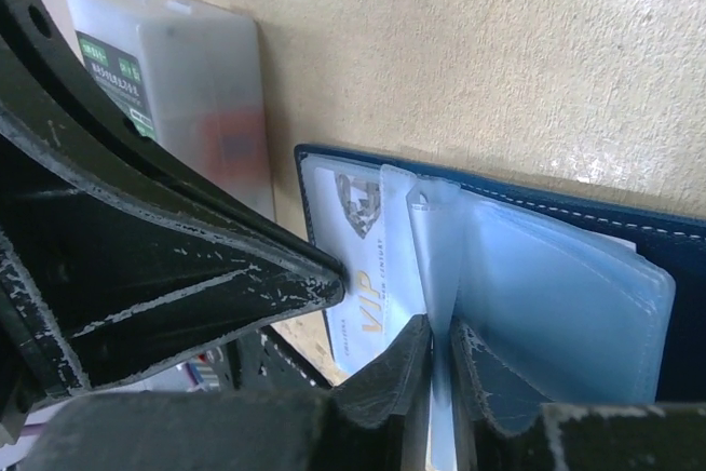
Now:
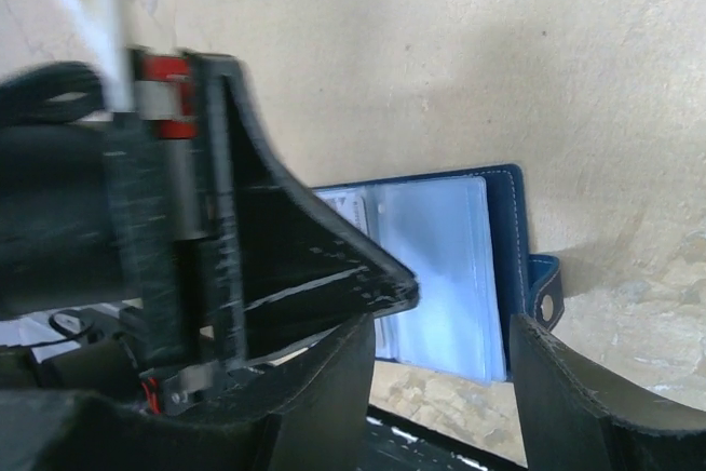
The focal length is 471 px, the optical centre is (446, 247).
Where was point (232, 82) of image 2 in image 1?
moved
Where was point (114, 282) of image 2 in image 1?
moved
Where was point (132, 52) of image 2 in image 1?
moved
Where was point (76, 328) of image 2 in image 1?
hidden
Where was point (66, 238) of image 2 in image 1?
out of view
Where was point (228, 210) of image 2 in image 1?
moved
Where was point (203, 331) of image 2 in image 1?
moved
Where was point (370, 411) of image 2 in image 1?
out of view
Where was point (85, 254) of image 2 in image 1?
moved
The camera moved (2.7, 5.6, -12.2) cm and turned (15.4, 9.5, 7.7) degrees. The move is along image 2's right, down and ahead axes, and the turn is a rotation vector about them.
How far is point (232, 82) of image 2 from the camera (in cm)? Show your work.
In image 1: it moved, so can't triangulate
Depth ≈ 12.7 cm
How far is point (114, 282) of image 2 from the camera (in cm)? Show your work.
In image 1: it moved, so can't triangulate
Depth ≈ 13.2 cm
